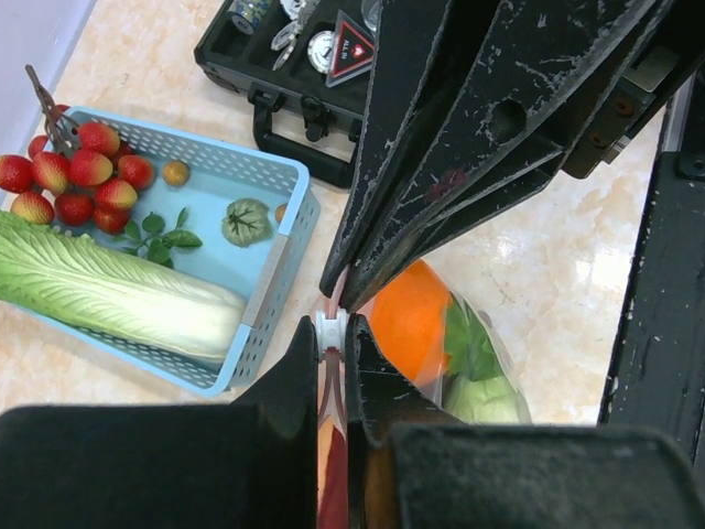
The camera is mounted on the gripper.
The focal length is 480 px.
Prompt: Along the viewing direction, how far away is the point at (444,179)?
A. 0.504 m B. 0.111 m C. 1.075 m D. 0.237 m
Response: B

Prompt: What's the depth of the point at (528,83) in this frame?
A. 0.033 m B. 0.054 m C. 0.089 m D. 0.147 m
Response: C

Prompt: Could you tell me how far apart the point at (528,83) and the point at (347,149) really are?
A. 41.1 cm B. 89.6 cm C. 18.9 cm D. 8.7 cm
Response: A

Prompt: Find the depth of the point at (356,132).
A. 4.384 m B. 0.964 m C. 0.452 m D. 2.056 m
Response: C

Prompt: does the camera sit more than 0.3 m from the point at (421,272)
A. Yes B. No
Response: B

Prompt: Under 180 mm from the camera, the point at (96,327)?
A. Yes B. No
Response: B

